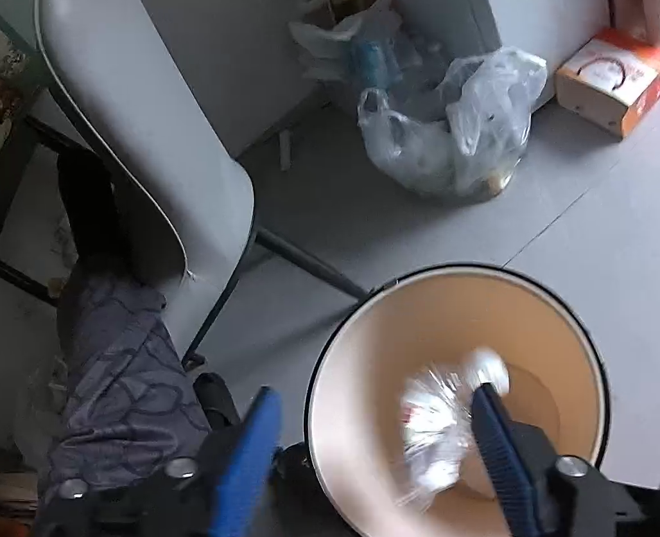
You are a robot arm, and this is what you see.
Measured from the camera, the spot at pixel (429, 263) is 0.773 m away.
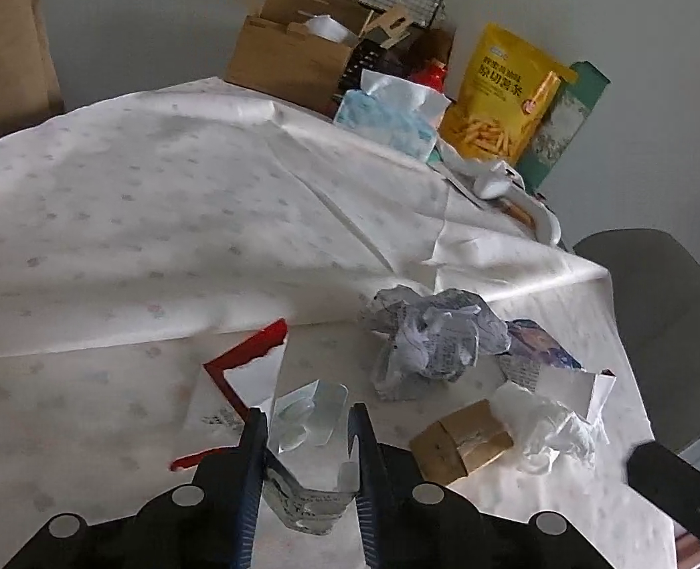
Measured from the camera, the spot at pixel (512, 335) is 0.287 m away.
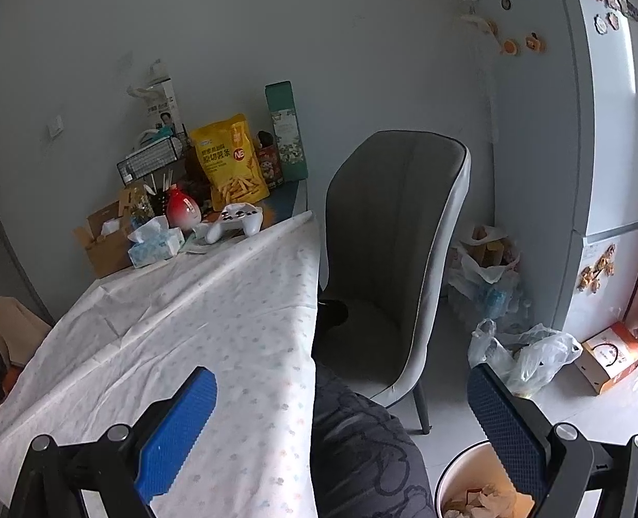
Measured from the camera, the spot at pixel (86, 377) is 0.410 m away.
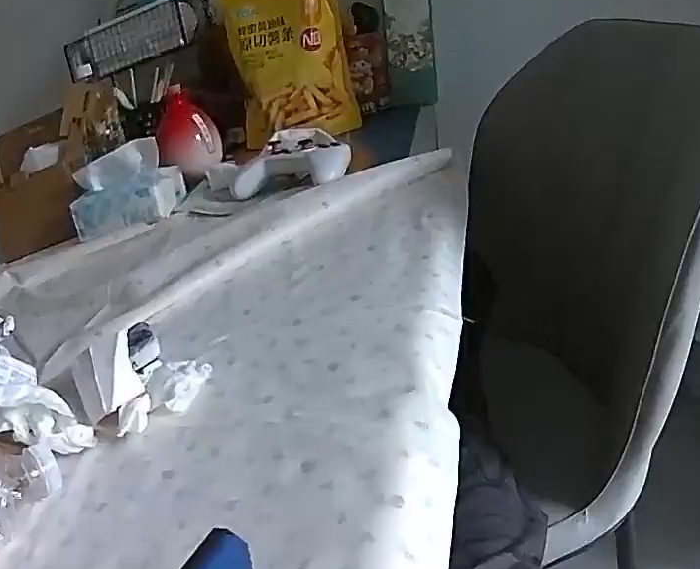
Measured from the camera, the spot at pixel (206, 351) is 0.444 m away.
